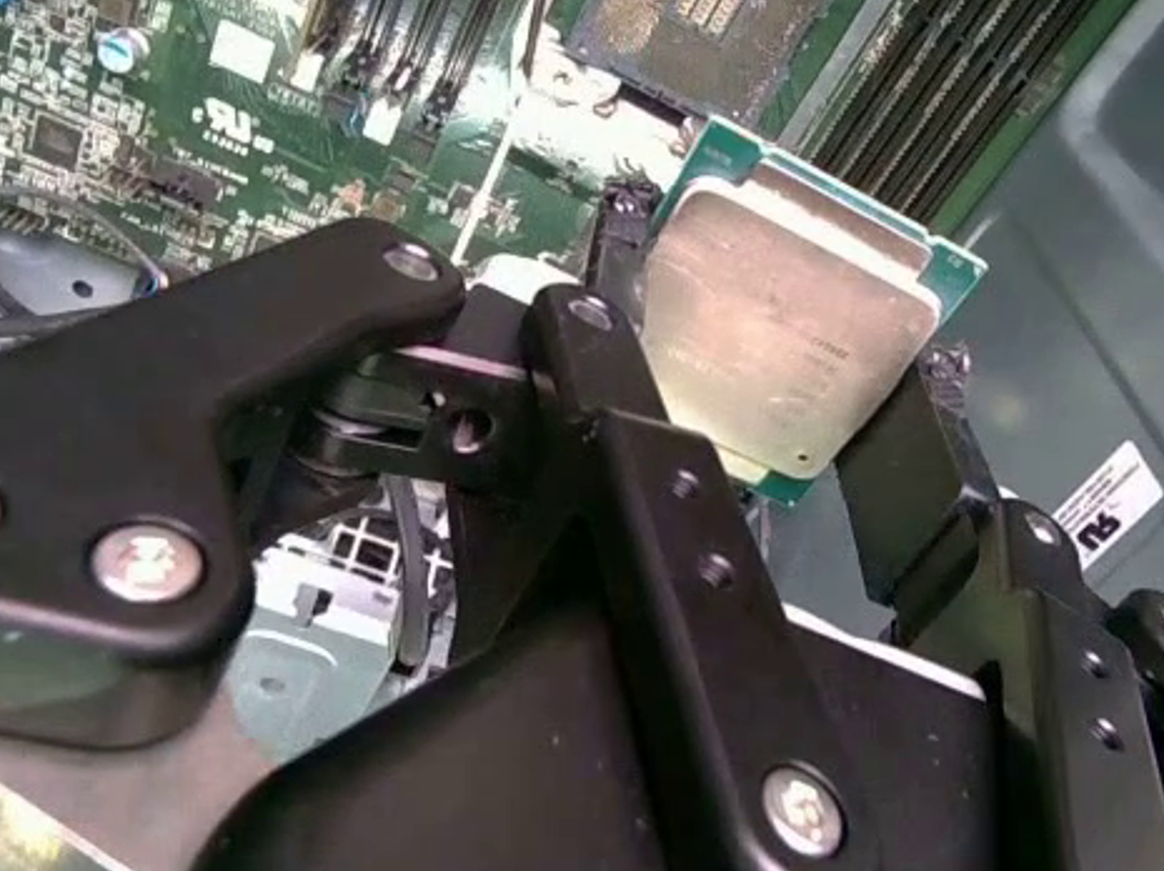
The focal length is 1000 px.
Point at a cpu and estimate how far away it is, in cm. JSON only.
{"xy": [787, 314], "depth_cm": 14.5}
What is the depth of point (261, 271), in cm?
9.3
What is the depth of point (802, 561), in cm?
28.7
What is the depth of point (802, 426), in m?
0.155
